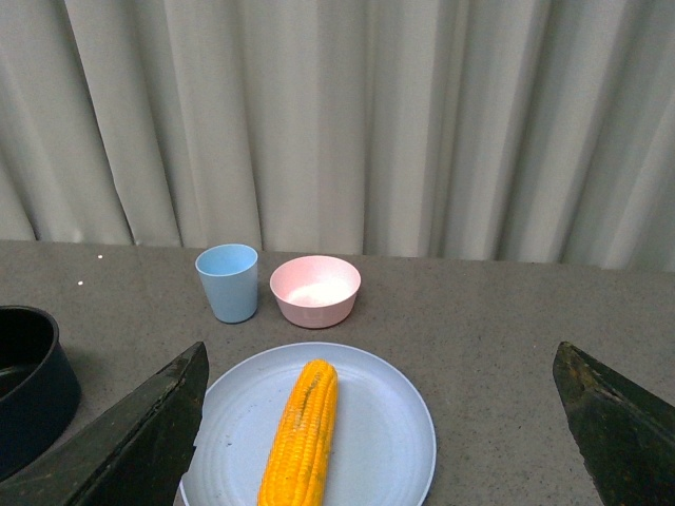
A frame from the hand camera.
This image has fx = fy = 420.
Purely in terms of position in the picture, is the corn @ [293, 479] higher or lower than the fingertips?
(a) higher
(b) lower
b
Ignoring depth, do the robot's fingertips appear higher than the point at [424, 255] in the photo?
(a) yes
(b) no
b
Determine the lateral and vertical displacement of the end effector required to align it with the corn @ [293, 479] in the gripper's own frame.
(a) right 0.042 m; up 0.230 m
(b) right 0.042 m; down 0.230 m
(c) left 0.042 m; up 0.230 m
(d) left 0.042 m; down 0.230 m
d
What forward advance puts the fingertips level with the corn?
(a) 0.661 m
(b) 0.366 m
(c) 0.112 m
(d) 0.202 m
c
